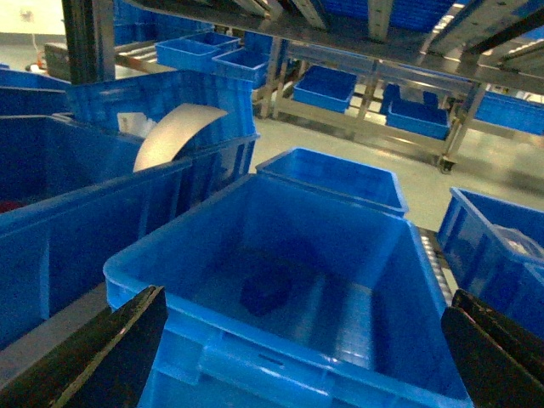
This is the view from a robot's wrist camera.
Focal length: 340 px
[request] How far away along the pointing direction is the small dark-blue block @ (264, 294) from the gripper fingertips?
[reply] 300 millimetres
[request] Sideways and up-down adjustment to point the claw at the small dark-blue block @ (264, 294)?
[reply] left: 28 millimetres; down: 296 millimetres
